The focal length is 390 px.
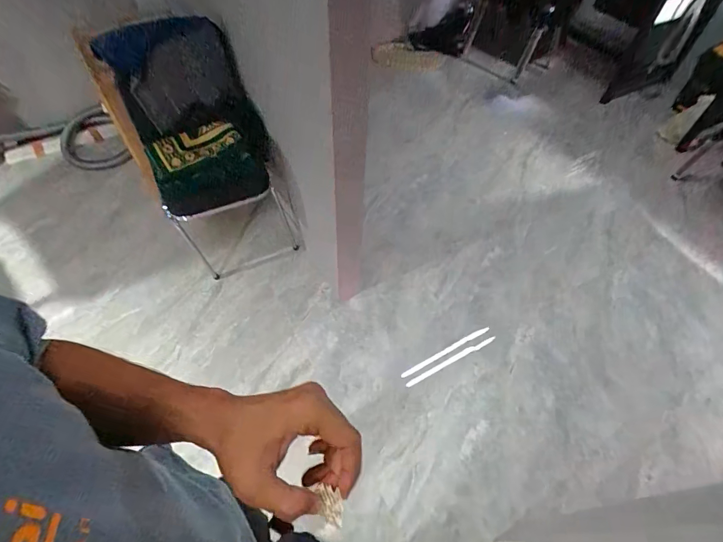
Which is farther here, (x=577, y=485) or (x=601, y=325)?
(x=601, y=325)

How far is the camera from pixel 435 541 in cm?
119.6

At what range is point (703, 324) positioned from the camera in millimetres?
1581

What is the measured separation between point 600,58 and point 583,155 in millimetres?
496

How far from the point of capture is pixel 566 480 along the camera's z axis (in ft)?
3.853

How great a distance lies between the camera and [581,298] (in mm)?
1653

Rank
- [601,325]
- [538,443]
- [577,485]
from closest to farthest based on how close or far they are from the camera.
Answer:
[577,485] < [538,443] < [601,325]

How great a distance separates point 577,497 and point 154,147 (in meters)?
1.766

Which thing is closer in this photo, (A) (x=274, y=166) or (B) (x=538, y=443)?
(B) (x=538, y=443)

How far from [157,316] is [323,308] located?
702 millimetres

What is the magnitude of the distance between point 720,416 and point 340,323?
1.341 metres

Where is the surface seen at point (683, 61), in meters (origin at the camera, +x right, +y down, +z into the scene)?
(1.688, -1.096, 2.068)

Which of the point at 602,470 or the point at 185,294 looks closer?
the point at 602,470

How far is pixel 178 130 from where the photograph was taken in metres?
1.528

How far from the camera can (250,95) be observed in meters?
1.434

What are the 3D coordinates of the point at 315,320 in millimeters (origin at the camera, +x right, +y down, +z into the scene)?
(-191, 204, 1600)

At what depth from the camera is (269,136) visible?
154.2 centimetres

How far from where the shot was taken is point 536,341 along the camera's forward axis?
1541mm

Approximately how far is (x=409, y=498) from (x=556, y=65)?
2.295 m

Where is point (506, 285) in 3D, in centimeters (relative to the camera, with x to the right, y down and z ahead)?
(62.7, 6.2, 168.8)

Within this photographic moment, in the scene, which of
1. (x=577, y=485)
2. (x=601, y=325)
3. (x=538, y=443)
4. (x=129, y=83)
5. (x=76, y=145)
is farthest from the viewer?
(x=76, y=145)

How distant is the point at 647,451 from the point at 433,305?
34.42 inches

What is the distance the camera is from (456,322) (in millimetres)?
1602
